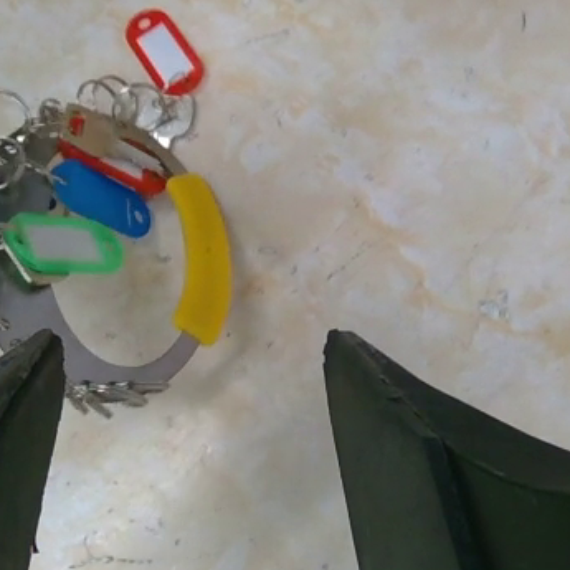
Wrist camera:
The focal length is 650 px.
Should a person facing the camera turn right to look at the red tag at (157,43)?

yes

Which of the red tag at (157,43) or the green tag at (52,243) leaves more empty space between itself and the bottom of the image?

the red tag

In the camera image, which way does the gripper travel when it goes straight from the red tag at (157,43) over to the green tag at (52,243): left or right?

left

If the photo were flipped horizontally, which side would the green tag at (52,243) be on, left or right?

right

